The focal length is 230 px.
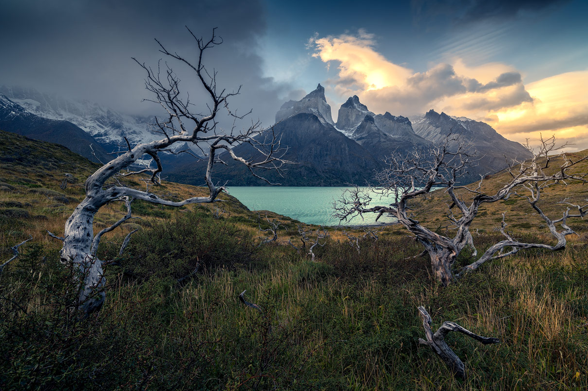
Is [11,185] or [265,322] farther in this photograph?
[11,185]

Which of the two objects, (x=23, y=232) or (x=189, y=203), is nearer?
(x=189, y=203)

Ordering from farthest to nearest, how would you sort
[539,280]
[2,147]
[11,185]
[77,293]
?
[2,147] > [11,185] > [539,280] > [77,293]

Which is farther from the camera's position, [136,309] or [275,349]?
[136,309]

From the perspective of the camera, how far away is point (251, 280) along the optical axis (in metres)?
6.13

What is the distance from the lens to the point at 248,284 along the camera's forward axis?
575 centimetres

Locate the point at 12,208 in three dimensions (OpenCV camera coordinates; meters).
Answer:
(-11.94, 0.57, 10.41)

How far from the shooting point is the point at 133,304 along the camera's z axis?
3.30 m

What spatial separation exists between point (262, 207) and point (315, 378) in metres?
58.7

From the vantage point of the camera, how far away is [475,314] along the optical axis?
156 inches

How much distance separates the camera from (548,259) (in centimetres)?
752

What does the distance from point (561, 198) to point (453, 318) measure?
1537 inches

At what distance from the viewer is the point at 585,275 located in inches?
207

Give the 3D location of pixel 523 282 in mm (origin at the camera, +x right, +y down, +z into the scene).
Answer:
(5460, 2061, 5203)

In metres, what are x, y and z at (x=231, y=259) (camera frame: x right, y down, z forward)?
(-1.96, 2.06, 7.47)

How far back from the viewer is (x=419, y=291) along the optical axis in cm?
482

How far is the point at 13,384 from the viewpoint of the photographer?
1.46 metres

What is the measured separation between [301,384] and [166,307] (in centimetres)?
352

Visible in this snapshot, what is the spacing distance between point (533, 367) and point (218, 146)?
5.88 meters

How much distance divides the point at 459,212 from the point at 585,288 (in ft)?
124

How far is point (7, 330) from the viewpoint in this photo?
6.22 ft

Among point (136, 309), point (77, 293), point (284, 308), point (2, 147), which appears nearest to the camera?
point (77, 293)

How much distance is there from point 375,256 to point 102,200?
23.2 ft
